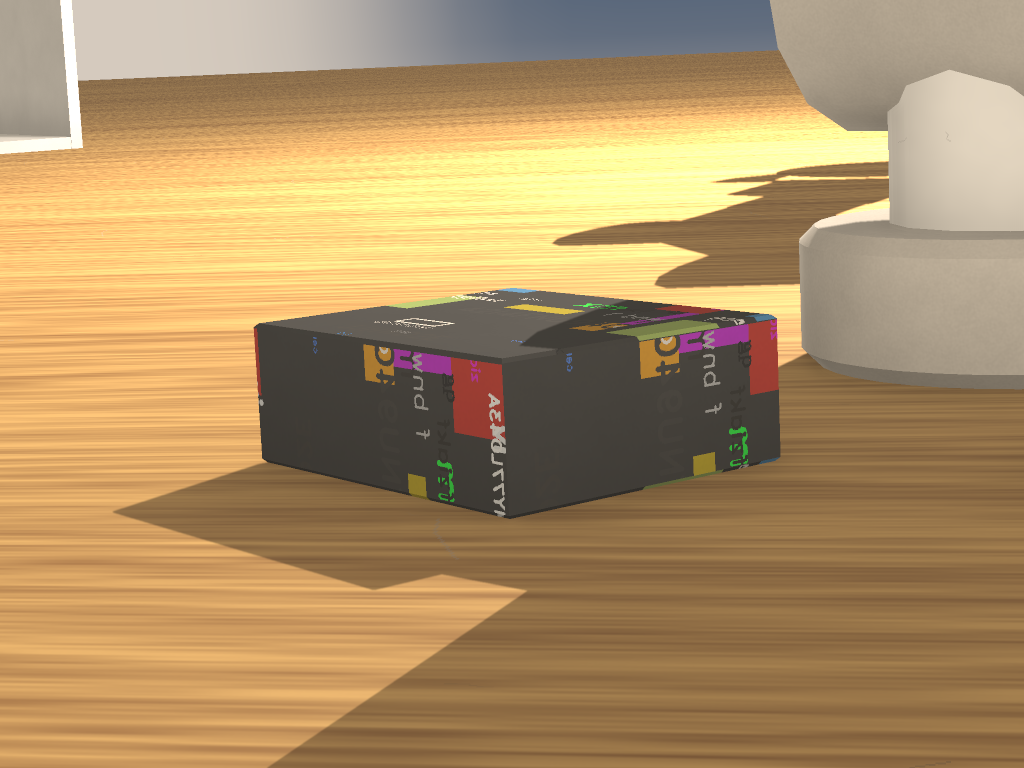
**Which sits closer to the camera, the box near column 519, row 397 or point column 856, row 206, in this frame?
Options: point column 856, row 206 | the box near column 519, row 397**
the box near column 519, row 397

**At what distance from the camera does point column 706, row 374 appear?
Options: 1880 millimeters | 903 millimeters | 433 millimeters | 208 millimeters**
433 millimeters

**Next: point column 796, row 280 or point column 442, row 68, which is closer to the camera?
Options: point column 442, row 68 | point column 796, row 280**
point column 796, row 280

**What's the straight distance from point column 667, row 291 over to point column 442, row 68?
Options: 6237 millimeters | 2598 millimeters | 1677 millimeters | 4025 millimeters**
4025 millimeters

